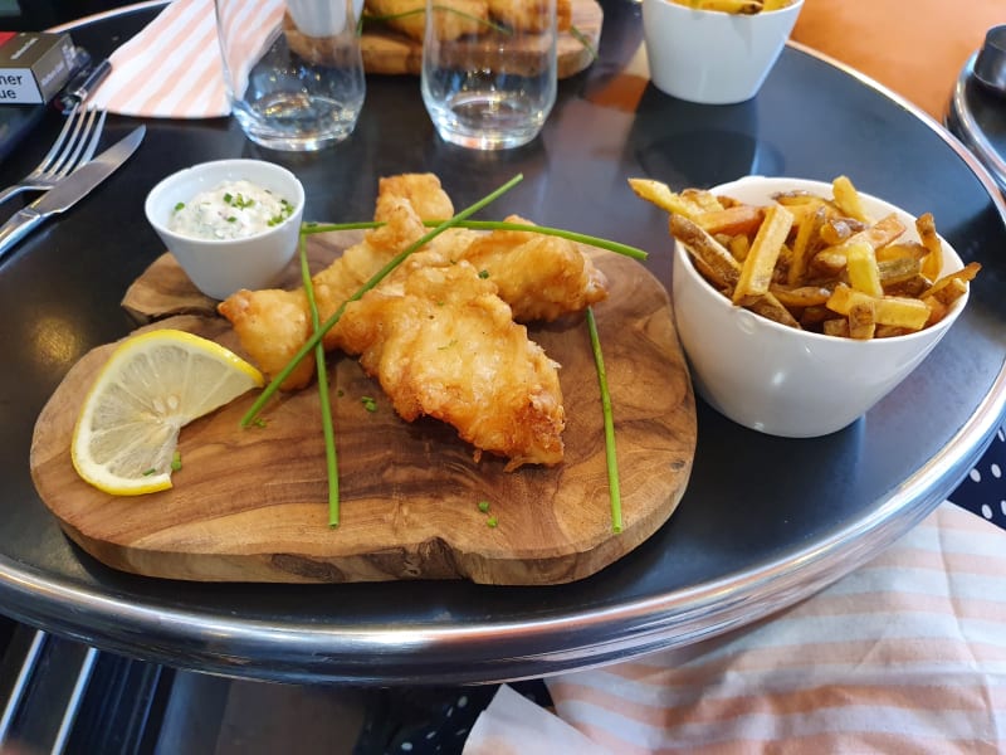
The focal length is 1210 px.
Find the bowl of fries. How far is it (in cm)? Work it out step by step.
Pixel: (805, 300)
Opposite edges: (672, 290), (961, 310)
Apparent span = sqrt((961 - 672)**2 + (310 - 290)**2) = 290 px
Real span ~ 11.5 cm
Distance = focal length * real span / apparent span = 1210 * 11.5 / 290 = 48.0 cm
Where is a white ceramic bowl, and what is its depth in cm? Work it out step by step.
Pixel: (787, 355)
Opposite edges: (677, 322), (916, 365)
Apparent span = sqrt((916 - 677)**2 + (365 - 322)**2) = 243 px
Real span ~ 9.6 cm
Distance = focal length * real span / apparent span = 1210 * 9.6 / 243 = 47.8 cm
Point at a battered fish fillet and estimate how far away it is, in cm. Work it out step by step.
Pixel: (438, 321)
Opposite edges: (234, 295), (555, 366)
Apparent span = sqrt((555 - 234)**2 + (366 - 295)**2) = 329 px
Real span ~ 13.4 cm
Distance = focal length * real span / apparent span = 1210 * 13.4 / 329 = 49.3 cm
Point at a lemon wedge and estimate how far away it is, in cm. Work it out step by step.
Pixel: (151, 408)
Opposite edges: (81, 476), (219, 345)
Apparent span = sqrt((219 - 81)**2 + (476 - 345)**2) = 190 px
Real span ~ 7.6 cm
Distance = focal length * real span / apparent span = 1210 * 7.6 / 190 = 48.4 cm
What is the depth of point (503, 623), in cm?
42.1
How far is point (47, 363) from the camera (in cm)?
51.8
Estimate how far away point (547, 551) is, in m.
0.435
